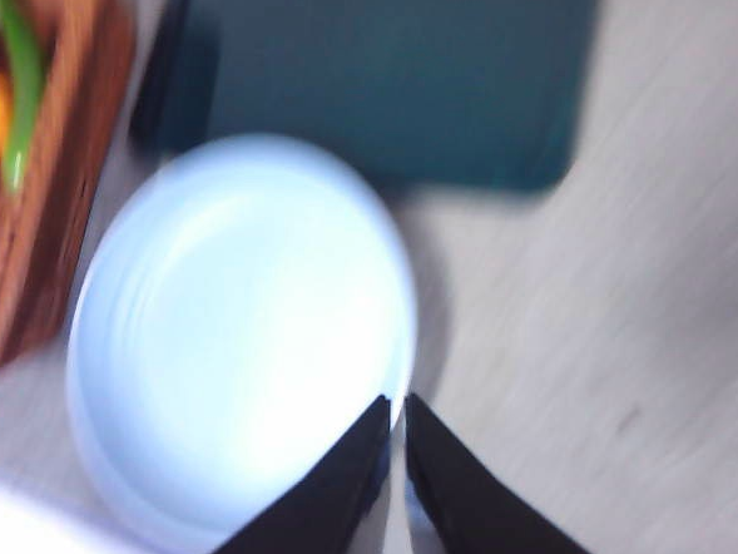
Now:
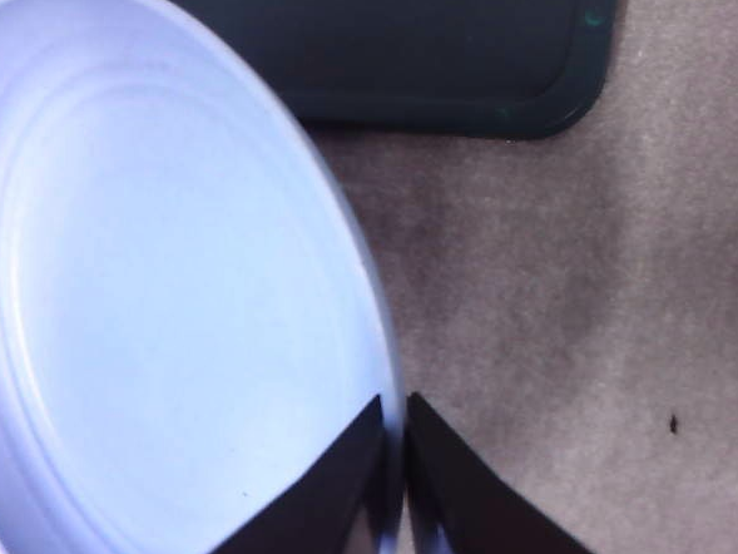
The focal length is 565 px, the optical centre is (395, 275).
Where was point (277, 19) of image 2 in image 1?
[321, 97]
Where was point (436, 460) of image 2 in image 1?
on the gripper
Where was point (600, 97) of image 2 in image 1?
[573, 170]
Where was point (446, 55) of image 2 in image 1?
[456, 133]
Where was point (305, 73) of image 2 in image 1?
[342, 140]
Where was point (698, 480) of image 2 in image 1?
[645, 464]
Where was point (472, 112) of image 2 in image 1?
[476, 176]
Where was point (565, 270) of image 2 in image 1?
[545, 299]
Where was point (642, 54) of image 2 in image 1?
[604, 140]
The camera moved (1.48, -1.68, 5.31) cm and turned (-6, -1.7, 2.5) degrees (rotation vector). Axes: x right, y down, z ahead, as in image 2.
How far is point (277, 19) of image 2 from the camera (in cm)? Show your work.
In image 1: (321, 97)
Lens distortion: small
With the camera's turn undone = (321, 97) rotated by (6, 1.7, -2.5) degrees = (326, 34)
Parallax in x = 326 - 277 = 49 px
Pixels from centre = 326 - 395 = -69 px
Depth = (focal length × move right - pixels from centre × move ahead) / parallax = (565 × 1.48 - (-69) × 5.31) / 49 = (836.2 - (-366.39)) / 49 = 1202.59 / 49 = 24.5 cm
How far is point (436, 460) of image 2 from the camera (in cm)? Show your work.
In image 1: it moves with the camera, so can't triangulate
Estimated depth ≈ 9.1 cm
